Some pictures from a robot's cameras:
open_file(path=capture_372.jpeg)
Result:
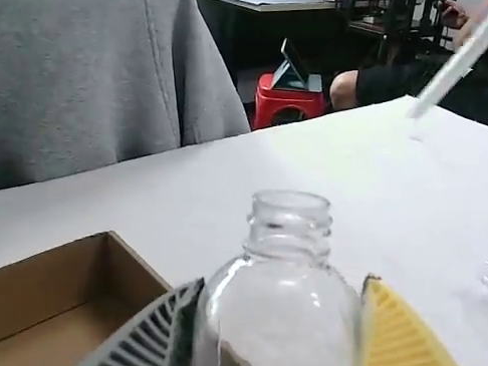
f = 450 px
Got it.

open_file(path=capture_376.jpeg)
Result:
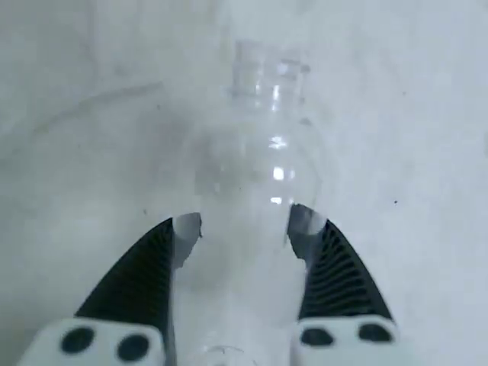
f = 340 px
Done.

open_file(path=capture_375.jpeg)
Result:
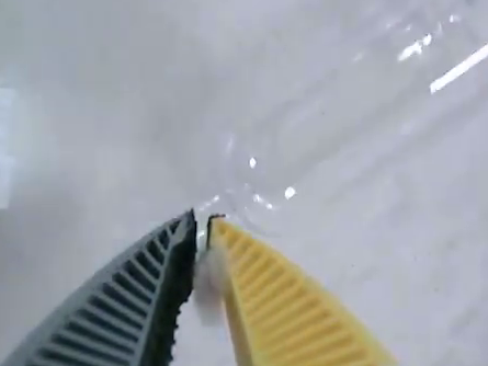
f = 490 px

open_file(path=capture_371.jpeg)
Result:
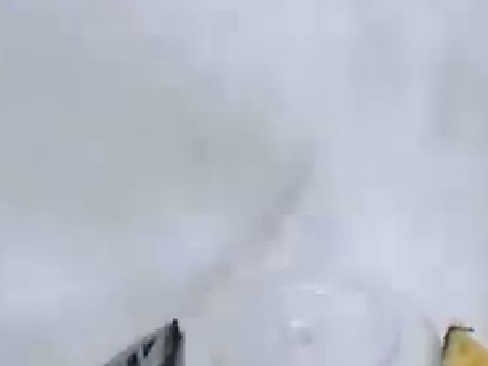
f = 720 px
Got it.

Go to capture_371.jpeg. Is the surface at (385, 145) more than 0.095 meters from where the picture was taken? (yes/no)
yes
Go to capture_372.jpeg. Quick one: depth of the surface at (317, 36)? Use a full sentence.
Looking through the camera, the surface at (317, 36) is about 2.090 meters away.
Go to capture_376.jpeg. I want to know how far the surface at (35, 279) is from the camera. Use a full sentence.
Looking through the camera, the surface at (35, 279) is about 0.155 meters away.
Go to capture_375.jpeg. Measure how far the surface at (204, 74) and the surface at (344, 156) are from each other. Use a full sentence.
Taking depth into account, the surface at (204, 74) and the surface at (344, 156) are 0.055 meters apart.
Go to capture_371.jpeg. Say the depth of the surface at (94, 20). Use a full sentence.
The picture puts the surface at (94, 20) at a depth of 0.169 meters.
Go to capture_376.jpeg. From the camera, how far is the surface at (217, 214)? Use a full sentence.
Seen from the camera, the surface at (217, 214) lies at a depth of 0.151 meters.
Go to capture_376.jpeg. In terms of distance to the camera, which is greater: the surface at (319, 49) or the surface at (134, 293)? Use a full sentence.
In terms of distance to the camera, between the surface at (319, 49) and the surface at (134, 293) the larger belongs to the surface at (319, 49).
